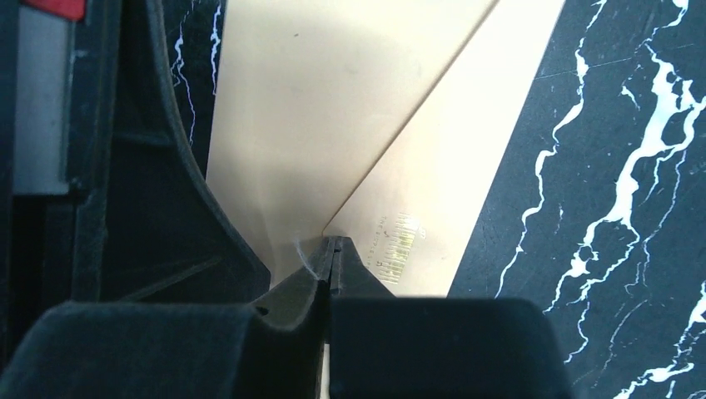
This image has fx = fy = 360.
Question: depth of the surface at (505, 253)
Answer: Around 15.5 centimeters.

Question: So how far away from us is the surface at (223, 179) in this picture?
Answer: Its depth is about 14.3 centimeters.

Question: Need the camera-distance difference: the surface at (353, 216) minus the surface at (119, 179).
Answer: Just about 6.4 centimeters.

